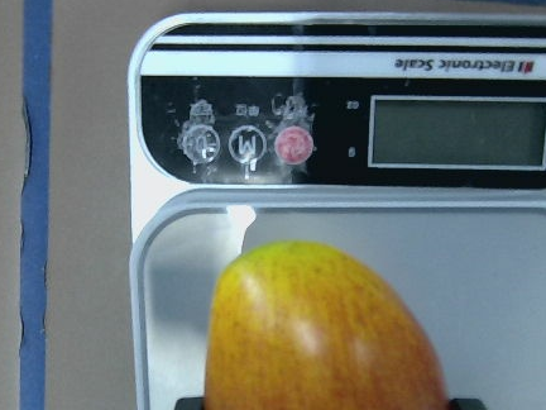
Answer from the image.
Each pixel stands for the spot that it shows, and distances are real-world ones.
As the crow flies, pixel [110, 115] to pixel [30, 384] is 11.0 centimetres.
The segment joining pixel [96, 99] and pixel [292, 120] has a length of 7.2 centimetres.
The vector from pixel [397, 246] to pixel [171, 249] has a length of 7.2 centimetres.
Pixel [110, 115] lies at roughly 20.9 centimetres from the camera.
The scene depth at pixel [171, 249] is 19.0 centimetres.
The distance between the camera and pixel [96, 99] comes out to 20.8 centimetres.
